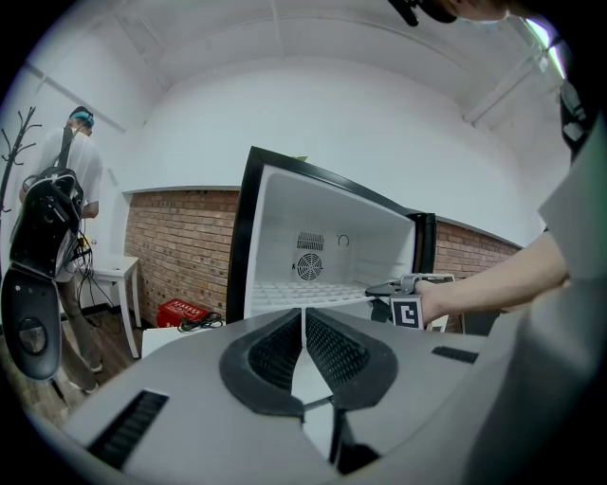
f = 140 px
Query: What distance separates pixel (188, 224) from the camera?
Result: 0.947 meters
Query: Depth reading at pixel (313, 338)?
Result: 0.093 meters
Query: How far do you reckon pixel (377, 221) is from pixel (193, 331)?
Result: 0.679 meters
